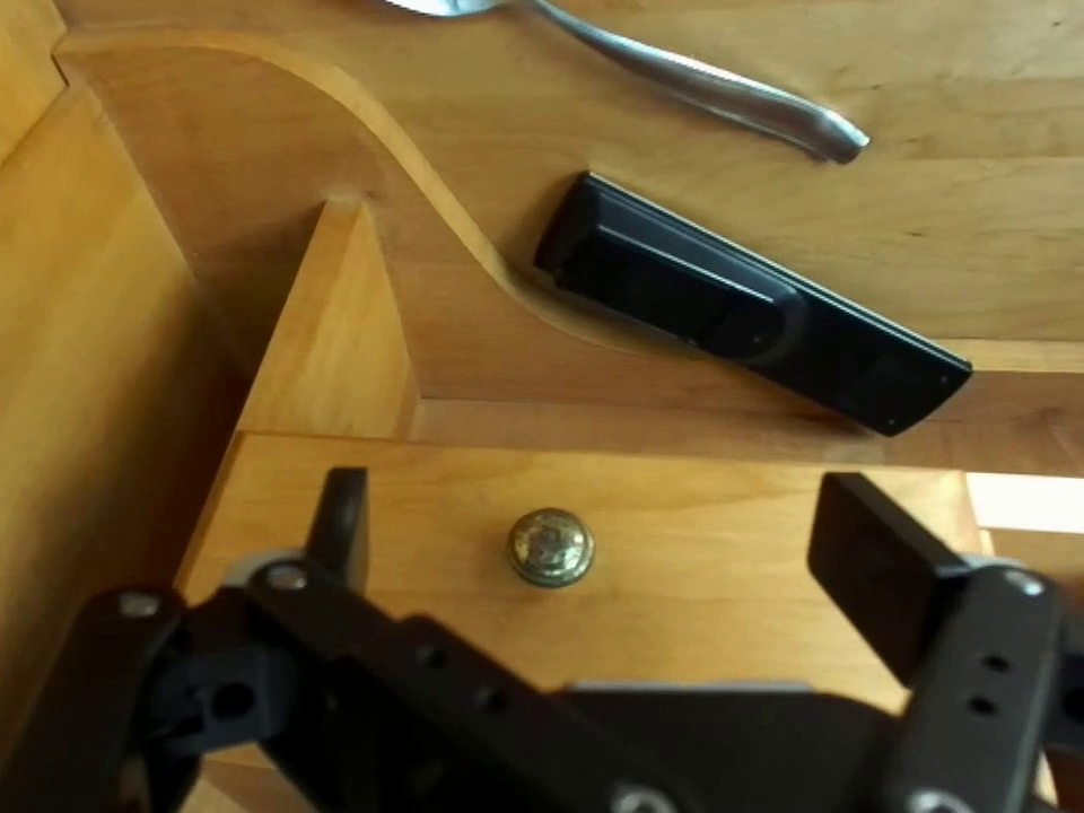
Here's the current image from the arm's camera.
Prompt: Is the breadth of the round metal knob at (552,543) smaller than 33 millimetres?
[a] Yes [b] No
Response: [a]

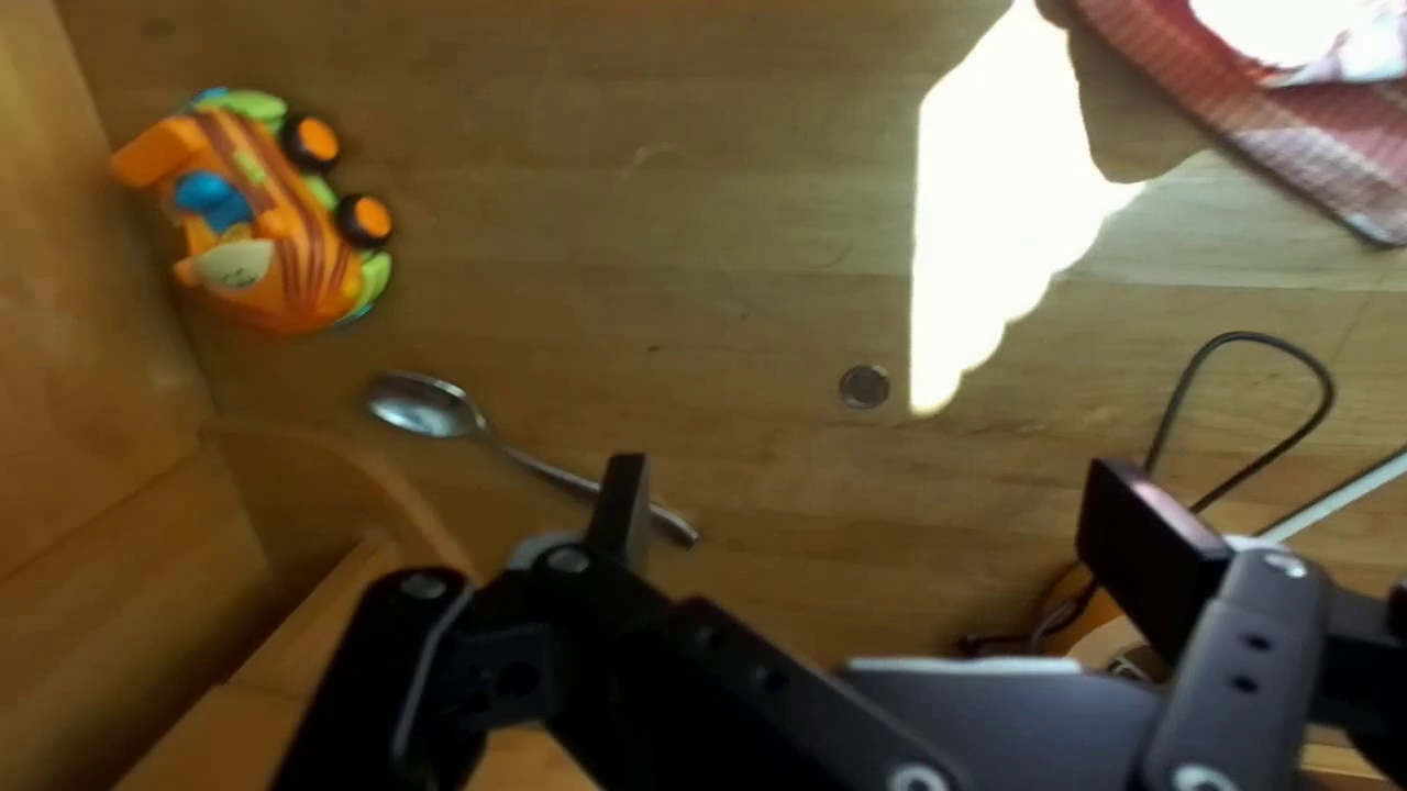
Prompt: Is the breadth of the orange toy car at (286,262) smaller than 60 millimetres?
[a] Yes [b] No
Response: [b]

